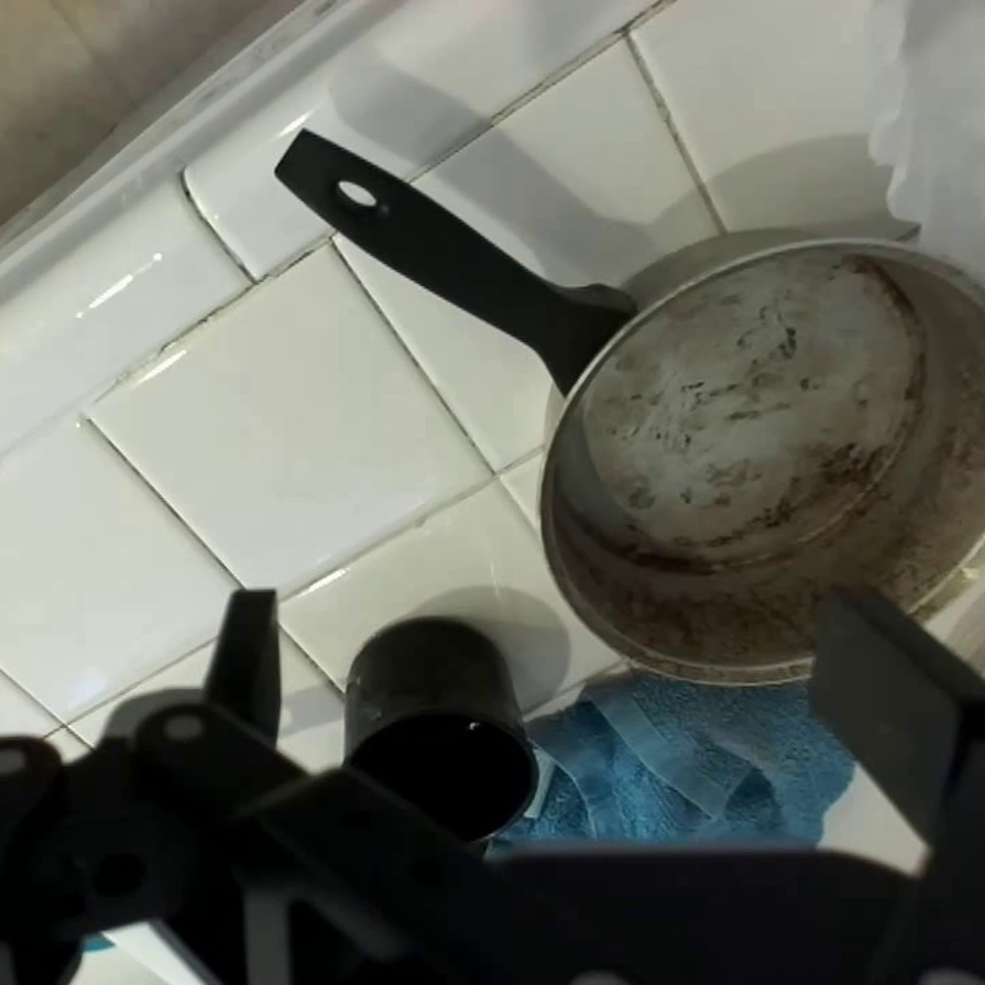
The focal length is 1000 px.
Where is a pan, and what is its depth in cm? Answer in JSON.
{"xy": [758, 412], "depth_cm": 36.6}
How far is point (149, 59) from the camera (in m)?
1.170
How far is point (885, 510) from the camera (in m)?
0.376
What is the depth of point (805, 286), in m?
0.343
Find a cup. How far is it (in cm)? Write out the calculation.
Location: (432, 669)
Opposite edges: (356, 657), (536, 779)
Span in the image = √((536 - 356)² + (779 - 657)²) = 217 px
Actual span ≈ 8.4 cm
Depth = focal length · actual span / span in the image = 1000 · 8.4 / 217 = 38.7 cm
